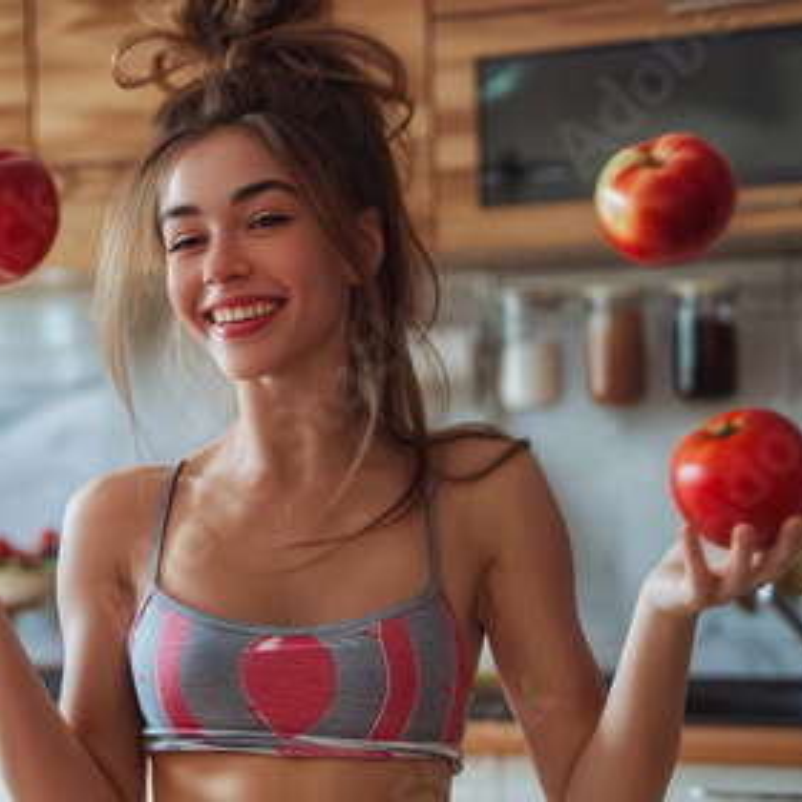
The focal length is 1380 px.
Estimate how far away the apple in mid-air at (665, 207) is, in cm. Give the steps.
Opposite edges: (593, 199), (736, 199)
Physical span ≈ 10.7 cm
Apparent span = 736 - 593 = 143 px
Distance = focal length · physical span / apparent span = 1380 · 10.7 / 143 = 103.3 cm
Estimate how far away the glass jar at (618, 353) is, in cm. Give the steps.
Opposite edges: (613, 283), (616, 407)
Physical span ≈ 22.4 cm
Apparent span = √((616 - 613)² + (407 - 283)²) = 124 px
Distance = focal length · physical span / apparent span = 1380 · 22.4 / 124 = 249.3 cm
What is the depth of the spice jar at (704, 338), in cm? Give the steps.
Opposite edges: (703, 278), (703, 398)
Physical span ≈ 21.4 cm
Apparent span = 398 - 278 = 120 px
Distance = focal length · physical span / apparent span = 1380 · 21.4 / 120 = 246.1 cm
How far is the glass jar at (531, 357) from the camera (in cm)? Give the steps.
Opposite edges: (530, 286), (529, 411)
Physical span ≈ 23.1 cm
Apparent span = √((530 - 529)² + (411 - 286)²) = 125 px
Distance = focal length · physical span / apparent span = 1380 · 23.1 / 125 = 255.0 cm
